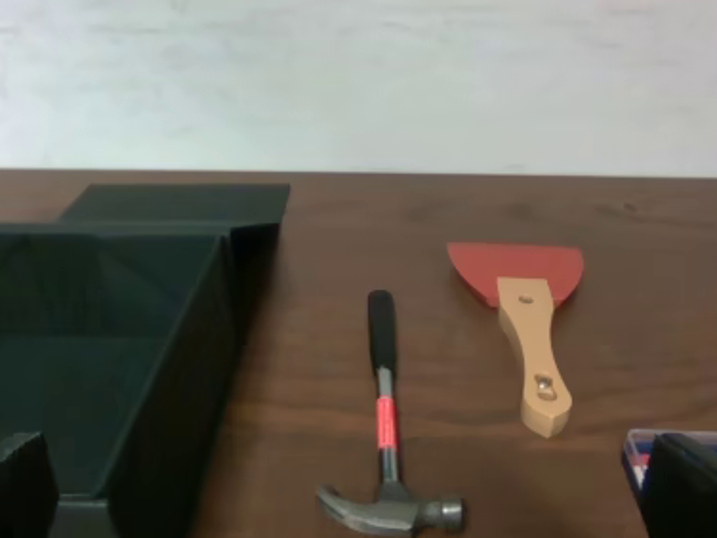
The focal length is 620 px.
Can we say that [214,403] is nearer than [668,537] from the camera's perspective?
No

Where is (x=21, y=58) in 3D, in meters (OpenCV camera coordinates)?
(-0.319, -0.200, 0.571)

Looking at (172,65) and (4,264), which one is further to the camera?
(172,65)

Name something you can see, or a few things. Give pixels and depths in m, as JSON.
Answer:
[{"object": "hammer", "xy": [388, 434], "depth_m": 0.313}, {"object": "scraper", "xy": [525, 331], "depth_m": 0.370}]

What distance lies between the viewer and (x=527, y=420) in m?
0.325

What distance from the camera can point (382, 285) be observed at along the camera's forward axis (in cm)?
44.1

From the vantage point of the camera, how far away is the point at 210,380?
1.037 feet

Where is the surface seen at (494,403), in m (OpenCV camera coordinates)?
(0.074, 0.073, 0.341)

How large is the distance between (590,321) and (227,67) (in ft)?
1.251

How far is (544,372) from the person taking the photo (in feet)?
1.113

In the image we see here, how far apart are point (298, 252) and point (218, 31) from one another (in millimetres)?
225

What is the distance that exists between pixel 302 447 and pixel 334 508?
4.3cm

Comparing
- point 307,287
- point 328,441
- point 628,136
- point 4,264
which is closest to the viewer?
point 328,441

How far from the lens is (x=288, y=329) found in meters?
0.399

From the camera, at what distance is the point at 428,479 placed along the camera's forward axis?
0.299 m

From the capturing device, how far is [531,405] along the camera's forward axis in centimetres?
32.0

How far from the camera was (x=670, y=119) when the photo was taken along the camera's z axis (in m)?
0.563

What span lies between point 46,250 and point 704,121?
550 mm
